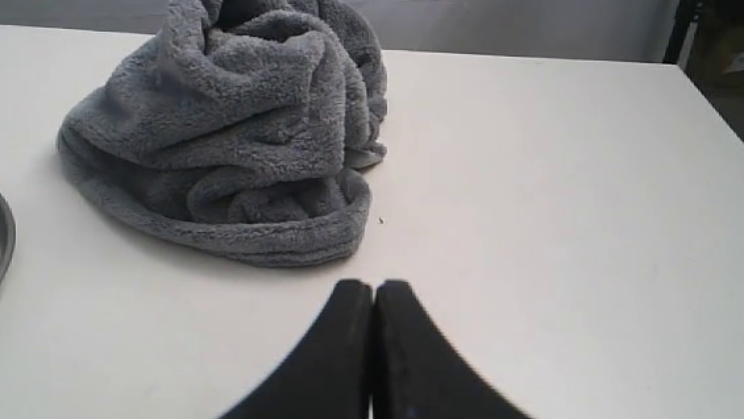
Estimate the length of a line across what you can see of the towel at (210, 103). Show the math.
Physical span ≈ 19.6 cm
Edges: (114, 71), (381, 160)
Span in pixels = √((381 − 114)² + (160 − 71)²) = 281 px
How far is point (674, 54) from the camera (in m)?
1.114
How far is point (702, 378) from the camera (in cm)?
33.7
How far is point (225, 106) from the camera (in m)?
0.372
